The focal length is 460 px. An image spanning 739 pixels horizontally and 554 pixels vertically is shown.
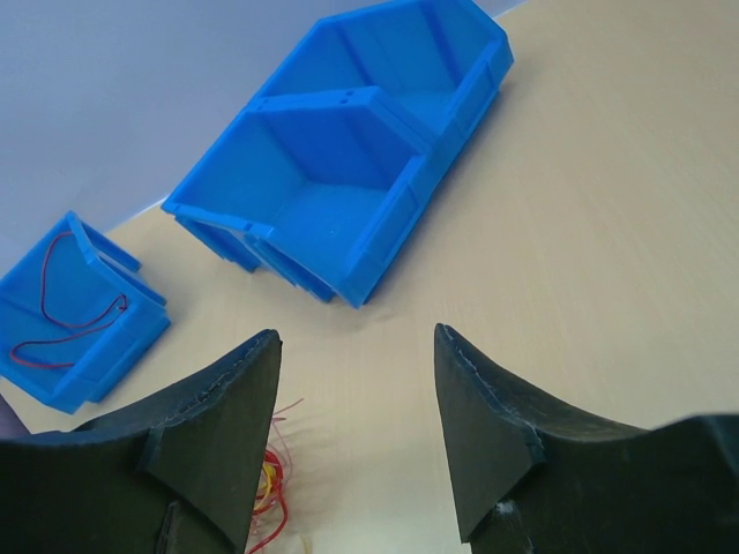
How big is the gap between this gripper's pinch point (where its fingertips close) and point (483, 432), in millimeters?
68

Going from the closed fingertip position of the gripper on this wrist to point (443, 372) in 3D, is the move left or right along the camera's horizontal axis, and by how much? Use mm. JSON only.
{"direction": "right", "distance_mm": 26}

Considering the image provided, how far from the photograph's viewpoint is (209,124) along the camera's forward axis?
684mm

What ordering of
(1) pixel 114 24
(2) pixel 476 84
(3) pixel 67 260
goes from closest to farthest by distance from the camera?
(2) pixel 476 84
(1) pixel 114 24
(3) pixel 67 260

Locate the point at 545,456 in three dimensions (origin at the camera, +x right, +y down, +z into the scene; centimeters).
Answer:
(2.2, 2.2, 5.6)

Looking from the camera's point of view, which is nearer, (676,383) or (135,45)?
(676,383)

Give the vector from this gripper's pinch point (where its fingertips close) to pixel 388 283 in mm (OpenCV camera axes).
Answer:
(20, -17, 257)

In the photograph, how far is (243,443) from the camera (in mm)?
107

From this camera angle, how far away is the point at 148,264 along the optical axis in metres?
0.67

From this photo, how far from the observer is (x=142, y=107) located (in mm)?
659

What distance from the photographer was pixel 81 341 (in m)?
0.62

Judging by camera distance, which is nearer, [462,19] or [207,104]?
[462,19]

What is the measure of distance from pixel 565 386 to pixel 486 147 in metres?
0.25

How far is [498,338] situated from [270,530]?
0.21m

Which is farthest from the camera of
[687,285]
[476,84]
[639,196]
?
[476,84]

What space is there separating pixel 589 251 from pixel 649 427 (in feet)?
0.42

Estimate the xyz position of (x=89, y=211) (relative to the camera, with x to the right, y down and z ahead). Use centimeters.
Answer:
(-50.6, -12.3, 81.0)

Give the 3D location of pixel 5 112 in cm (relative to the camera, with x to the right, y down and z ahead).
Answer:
(-53.1, -24.3, 65.4)

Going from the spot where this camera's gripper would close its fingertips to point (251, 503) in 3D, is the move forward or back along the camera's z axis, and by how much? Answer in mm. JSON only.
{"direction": "back", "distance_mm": 35}

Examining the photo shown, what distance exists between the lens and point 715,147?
0.32 metres

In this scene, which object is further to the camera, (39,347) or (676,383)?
(39,347)

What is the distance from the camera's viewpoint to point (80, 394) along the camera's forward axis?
0.49m

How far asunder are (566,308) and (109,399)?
498mm

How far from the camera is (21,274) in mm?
608

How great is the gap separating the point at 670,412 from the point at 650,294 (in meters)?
0.08

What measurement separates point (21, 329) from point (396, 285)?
0.48 m

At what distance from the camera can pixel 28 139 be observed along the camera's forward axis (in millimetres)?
690
